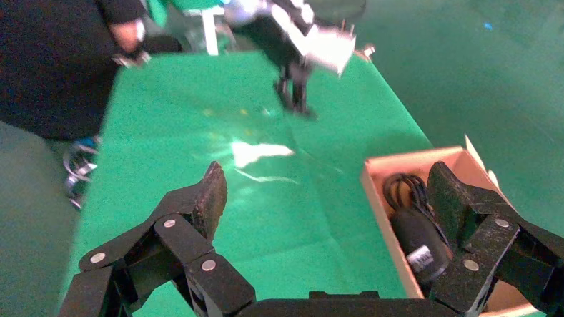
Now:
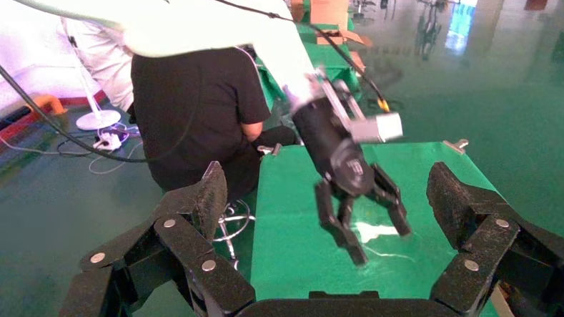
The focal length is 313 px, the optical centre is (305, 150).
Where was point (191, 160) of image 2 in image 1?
[27, 78]
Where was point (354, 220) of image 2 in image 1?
[228, 139]
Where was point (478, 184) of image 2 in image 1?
[379, 95]
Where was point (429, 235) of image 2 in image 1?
[318, 153]
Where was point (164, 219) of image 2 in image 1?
on the gripper
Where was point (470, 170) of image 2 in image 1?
[373, 80]
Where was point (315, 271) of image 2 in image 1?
hidden
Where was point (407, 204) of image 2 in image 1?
[298, 119]
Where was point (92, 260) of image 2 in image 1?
on the gripper
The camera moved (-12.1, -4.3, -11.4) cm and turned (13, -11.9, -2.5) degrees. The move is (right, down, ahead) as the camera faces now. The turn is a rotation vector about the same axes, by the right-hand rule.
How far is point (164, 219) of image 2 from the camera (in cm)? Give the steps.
Same point in image 1: it moves with the camera, so can't triangulate
Depth ≈ 10.1 cm
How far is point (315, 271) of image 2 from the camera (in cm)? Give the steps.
Same point in image 1: hidden, so can't triangulate
Depth ≈ 56.6 cm
